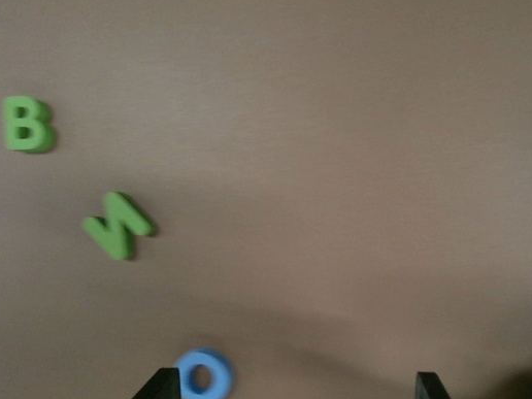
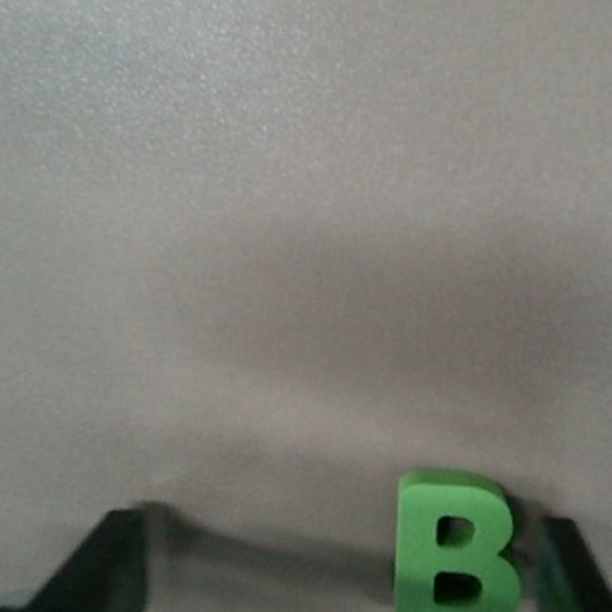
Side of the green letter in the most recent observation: right.
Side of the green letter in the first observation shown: left.
